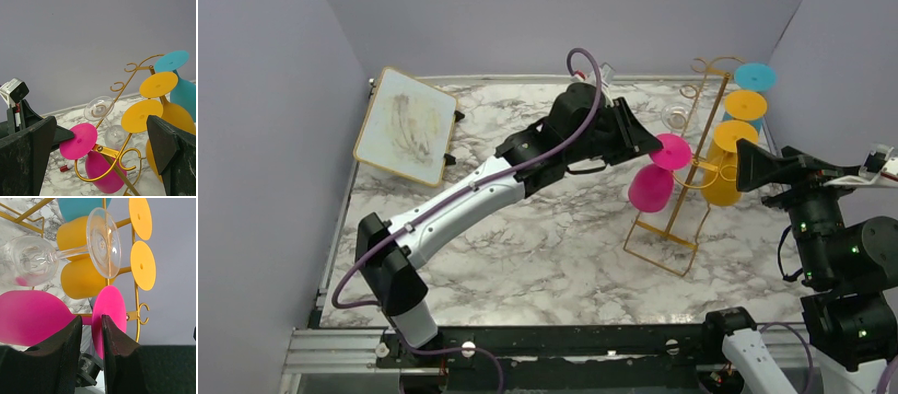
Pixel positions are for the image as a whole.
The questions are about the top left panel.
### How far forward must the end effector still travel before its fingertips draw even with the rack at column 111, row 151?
0.015 metres

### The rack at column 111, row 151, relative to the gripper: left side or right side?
right

